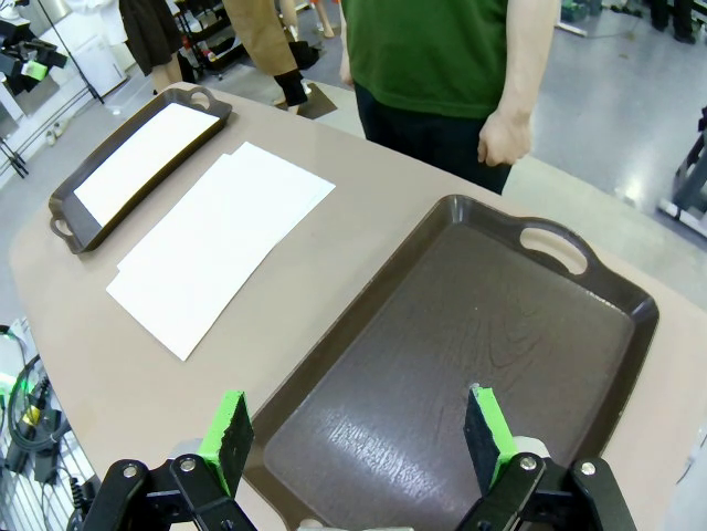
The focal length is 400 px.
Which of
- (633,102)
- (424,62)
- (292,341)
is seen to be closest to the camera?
(292,341)

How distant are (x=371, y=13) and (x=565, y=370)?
56.3cm

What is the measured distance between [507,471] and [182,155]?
0.690 m

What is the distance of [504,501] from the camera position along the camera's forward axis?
3.02 inches

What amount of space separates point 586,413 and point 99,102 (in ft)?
14.991

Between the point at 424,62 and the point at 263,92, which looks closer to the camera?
the point at 424,62

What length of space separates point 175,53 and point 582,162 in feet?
7.612

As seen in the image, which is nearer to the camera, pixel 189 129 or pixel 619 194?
pixel 189 129

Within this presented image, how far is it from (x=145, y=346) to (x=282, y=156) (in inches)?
13.68

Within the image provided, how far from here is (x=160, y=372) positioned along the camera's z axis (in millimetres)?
438

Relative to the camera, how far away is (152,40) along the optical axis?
165.4 centimetres

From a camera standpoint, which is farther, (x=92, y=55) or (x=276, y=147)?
(x=92, y=55)

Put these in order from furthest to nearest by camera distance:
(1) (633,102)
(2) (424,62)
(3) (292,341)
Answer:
(1) (633,102), (2) (424,62), (3) (292,341)

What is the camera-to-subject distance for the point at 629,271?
1.262 feet

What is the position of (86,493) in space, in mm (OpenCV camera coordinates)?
(-452, 360, 487)

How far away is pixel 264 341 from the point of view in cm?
43.6

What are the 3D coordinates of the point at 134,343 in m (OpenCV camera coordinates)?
(-0.294, 0.085, 0.467)

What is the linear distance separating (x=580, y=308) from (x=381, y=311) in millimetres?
217

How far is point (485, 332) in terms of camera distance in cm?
38.9

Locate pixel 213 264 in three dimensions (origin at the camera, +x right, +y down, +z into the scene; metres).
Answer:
(-0.189, -0.019, 0.507)

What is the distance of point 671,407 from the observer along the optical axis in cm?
30.6

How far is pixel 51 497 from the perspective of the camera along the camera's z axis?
1.633ft

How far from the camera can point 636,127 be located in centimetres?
176.0
